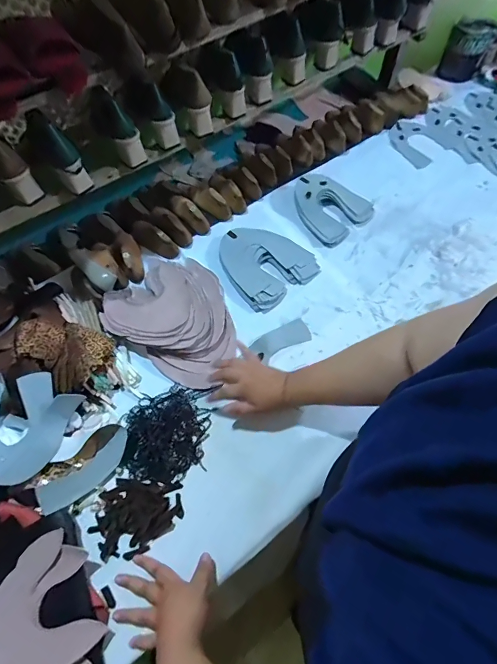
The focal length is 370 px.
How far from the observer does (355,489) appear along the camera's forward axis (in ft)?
0.987

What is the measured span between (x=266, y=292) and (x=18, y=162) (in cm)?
54.3

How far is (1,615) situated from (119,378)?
365 millimetres

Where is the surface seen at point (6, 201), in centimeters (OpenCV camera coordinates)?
(-54.7, -29.5, 82.8)

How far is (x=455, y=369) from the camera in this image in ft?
0.906

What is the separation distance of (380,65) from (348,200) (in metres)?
0.729

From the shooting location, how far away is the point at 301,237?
2.753 ft

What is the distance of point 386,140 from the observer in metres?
0.974

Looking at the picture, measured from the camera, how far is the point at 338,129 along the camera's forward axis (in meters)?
0.956

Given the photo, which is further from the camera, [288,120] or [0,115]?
[288,120]

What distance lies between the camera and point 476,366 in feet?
0.843

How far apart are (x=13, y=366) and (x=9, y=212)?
0.335 m

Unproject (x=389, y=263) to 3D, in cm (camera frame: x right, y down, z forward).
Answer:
(31.6, -15.4, 82.1)

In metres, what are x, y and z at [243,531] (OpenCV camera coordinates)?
(-0.008, 0.311, 0.573)

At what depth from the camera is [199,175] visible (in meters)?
1.130

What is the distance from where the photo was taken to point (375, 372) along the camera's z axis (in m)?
0.502

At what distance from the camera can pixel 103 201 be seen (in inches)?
42.01

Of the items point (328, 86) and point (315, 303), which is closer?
point (315, 303)

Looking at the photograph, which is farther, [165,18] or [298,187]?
[298,187]

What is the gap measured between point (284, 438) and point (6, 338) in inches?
21.16

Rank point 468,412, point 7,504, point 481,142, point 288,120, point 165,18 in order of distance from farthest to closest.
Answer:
point 288,120, point 481,142, point 165,18, point 7,504, point 468,412

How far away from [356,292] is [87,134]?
0.759 m

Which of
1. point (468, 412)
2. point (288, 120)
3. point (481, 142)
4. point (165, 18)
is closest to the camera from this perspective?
point (468, 412)
